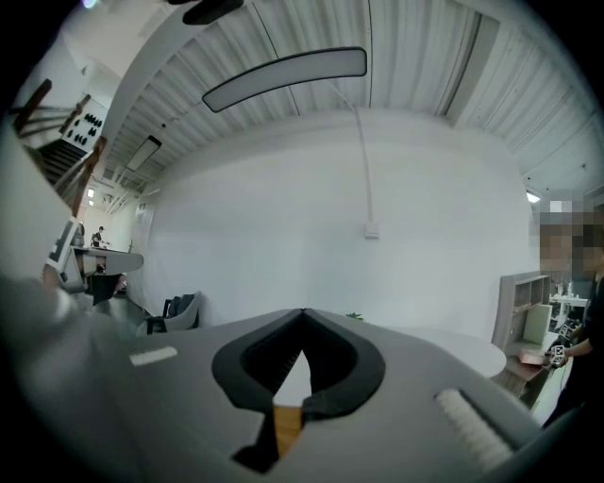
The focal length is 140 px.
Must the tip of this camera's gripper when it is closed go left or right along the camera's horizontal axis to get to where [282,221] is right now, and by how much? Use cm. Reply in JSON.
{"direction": "left", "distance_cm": 14.8}

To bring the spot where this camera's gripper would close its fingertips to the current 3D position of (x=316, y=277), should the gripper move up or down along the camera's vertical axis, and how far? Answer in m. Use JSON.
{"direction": "down", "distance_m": 0.183}

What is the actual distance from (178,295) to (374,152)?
2243 millimetres

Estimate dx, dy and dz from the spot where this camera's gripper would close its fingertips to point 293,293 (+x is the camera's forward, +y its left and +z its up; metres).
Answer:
(0.761, 0.062, -0.294)

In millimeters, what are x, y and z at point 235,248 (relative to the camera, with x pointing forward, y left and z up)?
(1042, 541, -71)

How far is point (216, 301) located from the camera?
100.7 cm

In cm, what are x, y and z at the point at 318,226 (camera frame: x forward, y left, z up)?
(91.0, -8.9, 8.2)

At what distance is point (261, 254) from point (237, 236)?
27.6 centimetres

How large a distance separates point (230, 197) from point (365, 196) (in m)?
1.104

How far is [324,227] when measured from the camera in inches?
35.40

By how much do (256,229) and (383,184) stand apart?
95.9 centimetres

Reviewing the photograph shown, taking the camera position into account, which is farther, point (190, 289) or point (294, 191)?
point (190, 289)

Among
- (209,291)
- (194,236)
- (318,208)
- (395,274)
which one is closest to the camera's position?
(395,274)

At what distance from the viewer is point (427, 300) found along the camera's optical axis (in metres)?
0.656

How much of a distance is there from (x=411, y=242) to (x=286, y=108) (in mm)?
1607

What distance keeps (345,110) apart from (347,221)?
1127 mm

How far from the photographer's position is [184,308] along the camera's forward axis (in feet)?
2.956

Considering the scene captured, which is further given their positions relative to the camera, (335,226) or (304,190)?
(304,190)

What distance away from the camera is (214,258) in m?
1.082

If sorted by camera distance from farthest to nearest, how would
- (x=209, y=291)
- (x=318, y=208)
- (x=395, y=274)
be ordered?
(x=209, y=291) → (x=318, y=208) → (x=395, y=274)

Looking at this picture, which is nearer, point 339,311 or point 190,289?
point 339,311

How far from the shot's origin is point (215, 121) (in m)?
1.175

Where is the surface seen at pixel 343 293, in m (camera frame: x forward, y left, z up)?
(0.795, -0.233, -0.323)

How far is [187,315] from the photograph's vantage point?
0.769 meters

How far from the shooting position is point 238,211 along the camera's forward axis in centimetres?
110.1

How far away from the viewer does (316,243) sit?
2.927ft

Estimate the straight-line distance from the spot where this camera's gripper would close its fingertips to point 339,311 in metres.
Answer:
0.800
